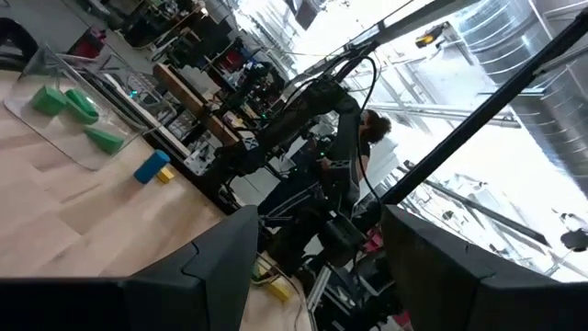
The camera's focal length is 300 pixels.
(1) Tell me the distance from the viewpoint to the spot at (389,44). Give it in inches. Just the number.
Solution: 130.5
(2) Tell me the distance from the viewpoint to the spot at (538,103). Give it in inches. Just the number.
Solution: 97.2
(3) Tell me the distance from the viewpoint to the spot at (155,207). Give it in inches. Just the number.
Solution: 20.3
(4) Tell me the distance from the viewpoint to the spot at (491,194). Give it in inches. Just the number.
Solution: 169.3
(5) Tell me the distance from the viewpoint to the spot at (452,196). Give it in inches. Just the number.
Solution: 185.8
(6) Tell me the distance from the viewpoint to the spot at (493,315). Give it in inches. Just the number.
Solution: 2.2
